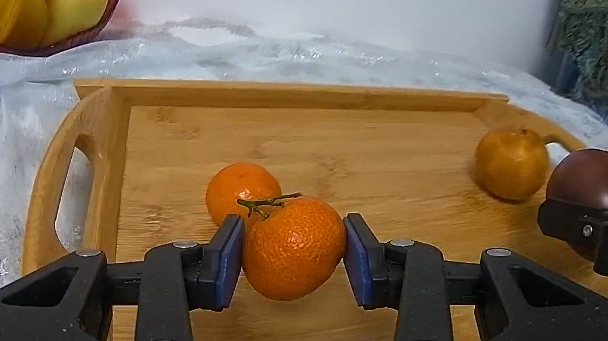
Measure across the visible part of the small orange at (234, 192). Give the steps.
Physical span ≈ 3.5 cm
Opposite edges: (207, 210), (267, 171)
Span in the image = √((267 - 207)² + (210 - 171)²) = 72 px
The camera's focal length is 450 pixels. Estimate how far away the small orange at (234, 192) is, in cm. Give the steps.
Distance = focal length · physical span / span in the image = 450 · 3.5 / 72 = 21.9 cm
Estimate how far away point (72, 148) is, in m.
0.21
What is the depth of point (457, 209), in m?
0.26
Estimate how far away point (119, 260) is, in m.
0.19
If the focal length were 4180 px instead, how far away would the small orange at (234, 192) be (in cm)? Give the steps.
Distance = focal length · physical span / span in the image = 4180 · 3.5 / 72 = 203.2 cm
